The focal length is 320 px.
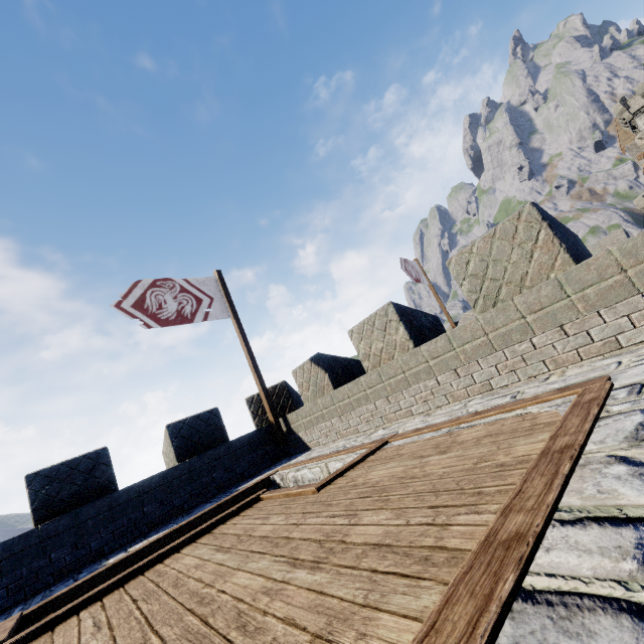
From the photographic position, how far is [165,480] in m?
7.10

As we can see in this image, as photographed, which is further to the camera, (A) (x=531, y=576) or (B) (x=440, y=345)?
(B) (x=440, y=345)

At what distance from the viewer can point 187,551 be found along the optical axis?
3564 millimetres

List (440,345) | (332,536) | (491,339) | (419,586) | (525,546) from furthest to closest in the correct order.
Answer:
(440,345) → (491,339) → (332,536) → (419,586) → (525,546)

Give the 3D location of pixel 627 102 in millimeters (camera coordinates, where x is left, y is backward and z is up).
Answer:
(-45199, -47656, 32540)

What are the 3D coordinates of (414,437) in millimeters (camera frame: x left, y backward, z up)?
(-1144, -4000, -1431)

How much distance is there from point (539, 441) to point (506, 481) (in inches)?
22.0

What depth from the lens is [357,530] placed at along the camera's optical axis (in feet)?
6.76

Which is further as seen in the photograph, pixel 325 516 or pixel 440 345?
pixel 440 345

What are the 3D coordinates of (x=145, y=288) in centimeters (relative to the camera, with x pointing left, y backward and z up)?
(450, -821, 86)

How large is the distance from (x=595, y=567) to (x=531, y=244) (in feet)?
13.2

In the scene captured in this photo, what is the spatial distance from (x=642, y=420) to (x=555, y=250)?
2.82 m

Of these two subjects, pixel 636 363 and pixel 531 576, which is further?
pixel 636 363

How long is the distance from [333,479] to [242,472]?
207 inches

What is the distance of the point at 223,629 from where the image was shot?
1.64 meters

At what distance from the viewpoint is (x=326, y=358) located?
7.71m

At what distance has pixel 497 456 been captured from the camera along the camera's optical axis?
221 centimetres

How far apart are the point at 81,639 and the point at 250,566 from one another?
1.45 metres

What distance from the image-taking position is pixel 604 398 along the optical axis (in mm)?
2260

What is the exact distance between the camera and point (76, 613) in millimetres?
3168

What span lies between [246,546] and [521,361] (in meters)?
3.81

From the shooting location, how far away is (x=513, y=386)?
166 inches

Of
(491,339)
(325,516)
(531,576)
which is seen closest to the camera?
(531,576)
